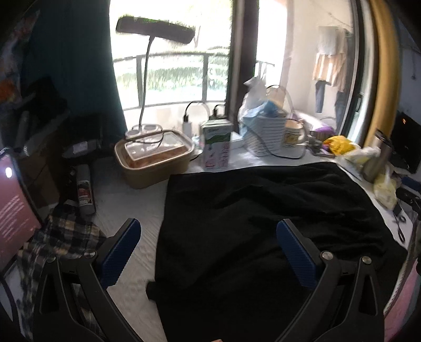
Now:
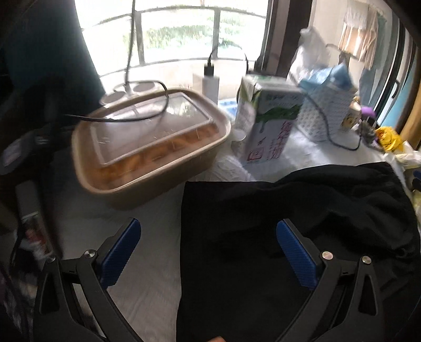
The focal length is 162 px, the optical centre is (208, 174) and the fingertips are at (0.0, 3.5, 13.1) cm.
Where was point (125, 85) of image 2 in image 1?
[139, 126]
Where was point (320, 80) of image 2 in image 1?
[254, 114]
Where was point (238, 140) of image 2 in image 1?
[197, 154]
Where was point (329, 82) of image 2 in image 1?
[259, 114]
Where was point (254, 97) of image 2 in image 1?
[203, 132]
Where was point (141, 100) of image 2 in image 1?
[148, 135]
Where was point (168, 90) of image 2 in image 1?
[163, 130]
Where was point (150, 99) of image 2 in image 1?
[153, 135]
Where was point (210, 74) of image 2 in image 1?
[186, 121]
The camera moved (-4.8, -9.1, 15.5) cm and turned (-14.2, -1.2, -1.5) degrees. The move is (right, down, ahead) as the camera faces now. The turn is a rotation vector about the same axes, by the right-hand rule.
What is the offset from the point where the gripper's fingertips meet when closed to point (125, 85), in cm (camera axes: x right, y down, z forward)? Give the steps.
Same point in image 1: (139, 126)
Lens distortion: too large to triangulate
Depth by eye: about 19.4 cm
Right of the camera: about -12.6 cm
Down from the camera: about -13.4 cm
From the fingertips = (right, down, depth) - fingertips = (-12.6, -13.4, 19.4) - (0.0, 3.5, 13.1) = (-12.6, -16.9, 6.3) cm
Would closing now pinch that exact spot? no
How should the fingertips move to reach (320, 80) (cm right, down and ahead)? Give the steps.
Same point in image 1: (254, 114)
Lens distortion: too large to triangulate
Depth by eye: about 17.8 cm
Right of the camera: about 17.8 cm
Down from the camera: about -14.9 cm
From the fingertips = (right, down, depth) - fingertips = (17.8, -14.9, 17.8) - (0.0, 3.5, 13.1) = (17.8, -18.4, 4.7) cm
Would closing now pinch that exact spot? no
